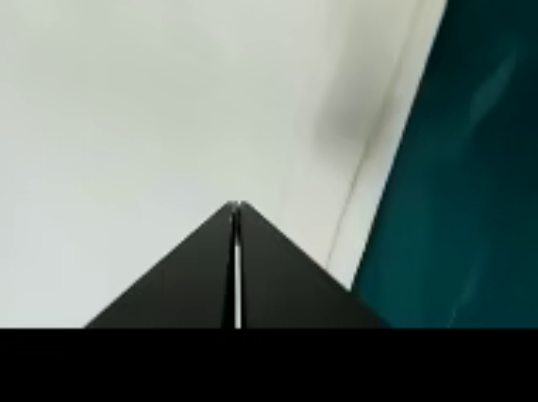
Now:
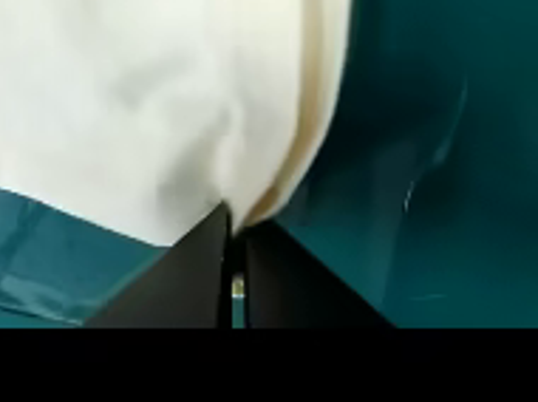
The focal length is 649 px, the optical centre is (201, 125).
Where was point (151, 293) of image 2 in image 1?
on the gripper
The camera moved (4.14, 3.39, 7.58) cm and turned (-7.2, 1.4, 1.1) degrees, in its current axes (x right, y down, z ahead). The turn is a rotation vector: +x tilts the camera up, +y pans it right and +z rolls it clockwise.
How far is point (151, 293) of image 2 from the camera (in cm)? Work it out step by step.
Match in image 1: it moves with the camera, so can't triangulate
Estimated depth: about 11.6 cm
